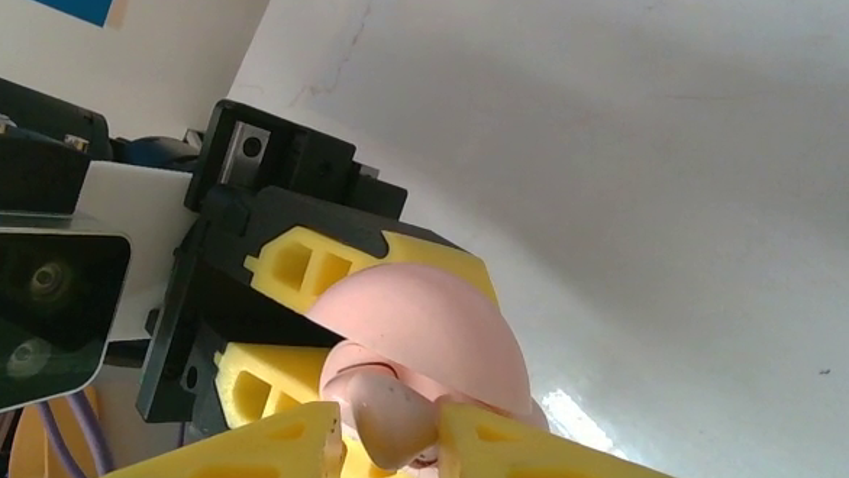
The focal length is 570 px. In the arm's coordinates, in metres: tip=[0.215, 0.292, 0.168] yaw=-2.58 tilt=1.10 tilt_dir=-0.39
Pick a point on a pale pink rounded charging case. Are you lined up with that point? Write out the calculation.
Pale pink rounded charging case: pixel (429, 341)
Where the gripper would land if lowered straight down: (390, 428)
Error right in the image ≈ 0.003 m
Error up in the image ≈ 0.015 m
Image right, in the arm's axes = (cos(yaw), sin(yaw)) = (cos(-2.58), sin(-2.58)) = (-0.846, -0.533)
Image up, in the arm's axes = (-sin(yaw), cos(yaw)) = (0.533, -0.846)
Move = error right × image right + error up × image up = 0.003 × (-0.846, -0.533) + 0.015 × (0.533, -0.846) = (0.005, -0.014) m
Goal = tip + move = (0.215, 0.292) + (0.005, -0.014) = (0.220, 0.278) m
Length of the move = √(0.005² + (-0.014)²) = 0.015 m
Lined up (within 0.02 m)? 0.015 < 0.02, so yes
